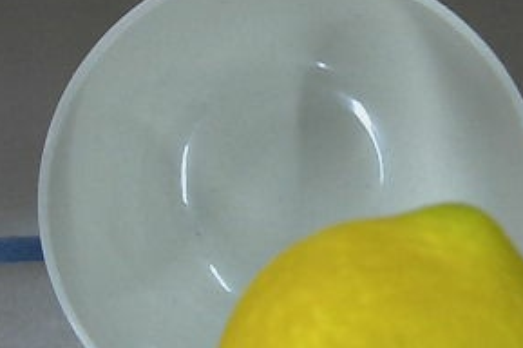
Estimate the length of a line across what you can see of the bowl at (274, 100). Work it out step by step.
Real size ≈ 14.8 cm
Edges: (50, 275), (494, 55)
Apparent size = sqrt((494 - 50)^2 + (275 - 55)^2) = 496 px
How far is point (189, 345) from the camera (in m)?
0.290
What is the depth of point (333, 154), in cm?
31.9
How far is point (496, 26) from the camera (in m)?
0.310
